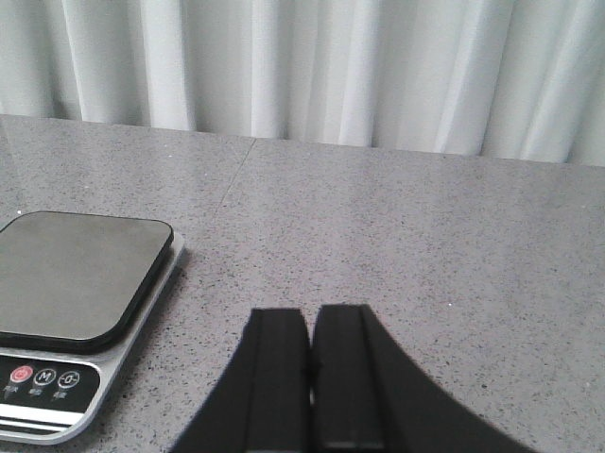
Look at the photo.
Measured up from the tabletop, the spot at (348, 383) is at 0.186 m.
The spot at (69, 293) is 0.035 m above the tabletop.
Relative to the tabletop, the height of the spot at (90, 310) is 0.036 m.
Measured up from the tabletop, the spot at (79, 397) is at 0.021 m.
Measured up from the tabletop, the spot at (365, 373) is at 0.186 m.
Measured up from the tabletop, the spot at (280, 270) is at 0.000 m.
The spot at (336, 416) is 0.188 m above the tabletop.
